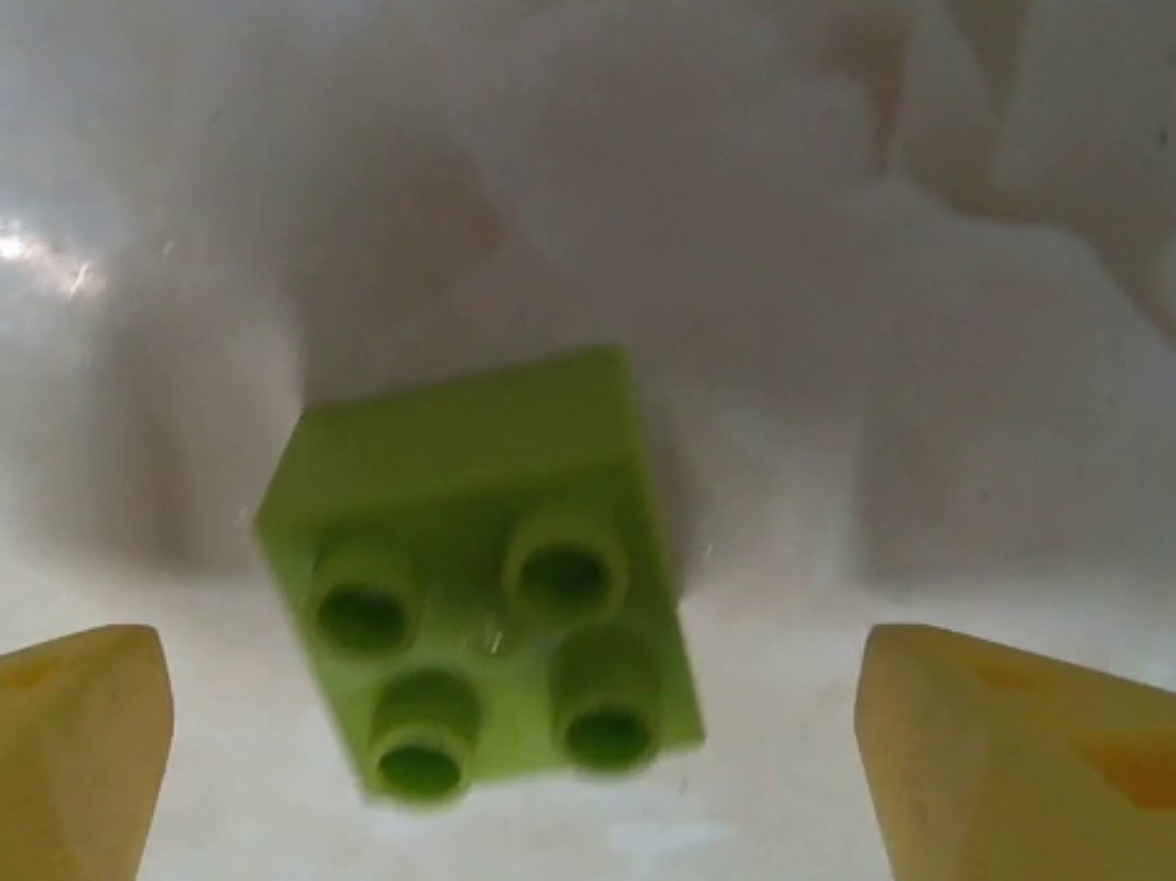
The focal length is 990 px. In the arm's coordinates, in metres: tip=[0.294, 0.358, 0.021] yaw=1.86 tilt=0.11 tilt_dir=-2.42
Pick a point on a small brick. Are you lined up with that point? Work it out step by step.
Small brick: at (487, 567)
Where the gripper would land: (515, 674)
Offset right in the image ≈ -0.002 m
Offset up in the image ≈ 0.017 m
Image right, in the arm's axes = (cos(yaw), sin(yaw)) = (cos(1.86), sin(1.86)) = (-0.285, 0.958)
Image up, in the arm's axes = (-sin(yaw), cos(yaw)) = (-0.958, -0.285)
Move = offset right × image right + offset up × image up = -0.002 × (-0.285, 0.958) + 0.017 × (-0.958, -0.285) = (-0.016, -0.007) m
New position = tip + move = (0.294, 0.358) + (-0.016, -0.007) = (0.278, 0.351) m
Distance to move = √((-0.016)² + (-0.007)²) = 0.017 m
Lined up (within 0.02 m)? 0.017 < 0.02, so yes
